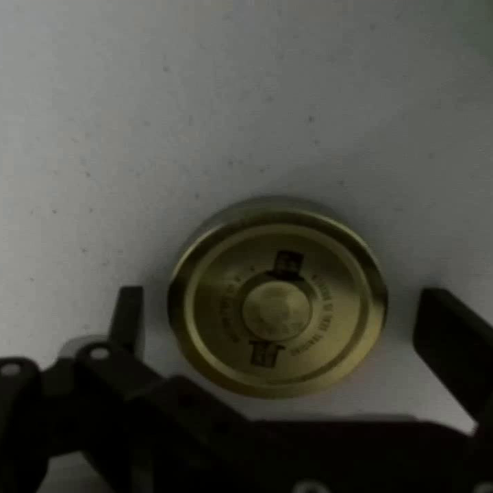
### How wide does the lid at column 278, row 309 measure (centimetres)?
My estimate is 6.5 cm.

